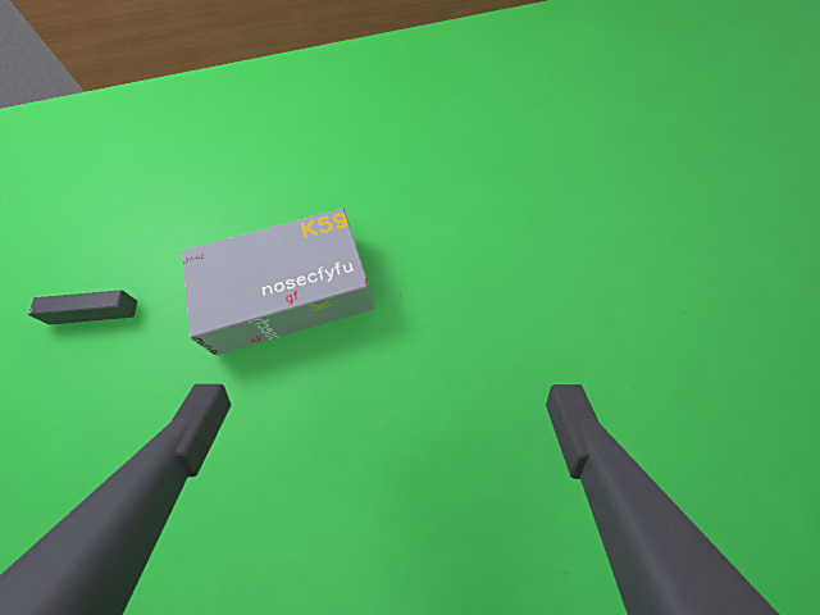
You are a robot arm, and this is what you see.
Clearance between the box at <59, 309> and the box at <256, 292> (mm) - 46 mm
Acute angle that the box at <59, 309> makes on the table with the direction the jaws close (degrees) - 6 deg
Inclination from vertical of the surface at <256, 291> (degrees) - 90 deg
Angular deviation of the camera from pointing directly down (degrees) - 25 deg
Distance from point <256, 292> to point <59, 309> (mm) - 129 mm
